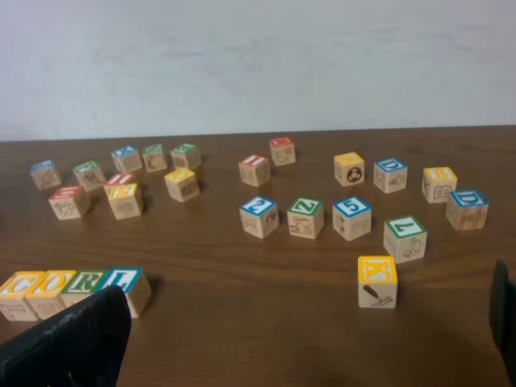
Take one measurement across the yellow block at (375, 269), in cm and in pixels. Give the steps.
True size ≈ 2.8 cm
Edges: (359, 270), (395, 269)
Size in the image = √((395 - 359)² + (270 - 269)²) = 36 px
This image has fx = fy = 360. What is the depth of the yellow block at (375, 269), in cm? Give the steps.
Depth = focal length × true size / size in the image = 360 × 2.8 / 36 = 28.0 cm
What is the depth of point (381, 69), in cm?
55.2
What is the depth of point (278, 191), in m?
0.46
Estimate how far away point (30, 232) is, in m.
0.43
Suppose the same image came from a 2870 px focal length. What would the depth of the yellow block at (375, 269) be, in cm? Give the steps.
Depth = focal length × true size / size in the image = 2870 × 2.8 / 36 = 223.2 cm
